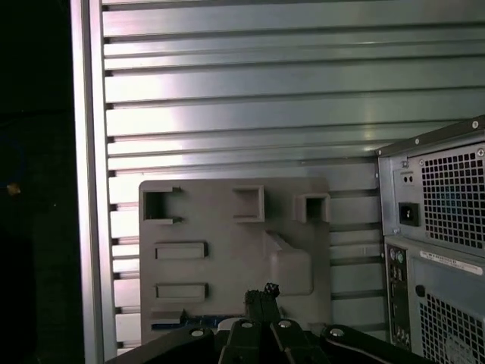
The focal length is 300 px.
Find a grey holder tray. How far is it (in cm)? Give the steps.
Position in the image: (226, 227)
Opposite edges: (139, 261), (329, 257)
Apparent size = sqrt((329 - 139)^2 + (261 - 257)^2) = 190 px
Physical size: about 21.7 cm
Distance from the camera = focal length * physical size / apparent size = 300 * 21.7 / 190 = 34.3 cm
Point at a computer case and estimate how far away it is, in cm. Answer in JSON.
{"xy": [446, 249], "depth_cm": 25.3}
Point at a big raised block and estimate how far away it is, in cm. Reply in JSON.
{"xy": [292, 265], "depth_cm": 20.5}
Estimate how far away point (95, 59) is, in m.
0.35
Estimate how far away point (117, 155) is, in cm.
35.2
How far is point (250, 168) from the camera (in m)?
0.35
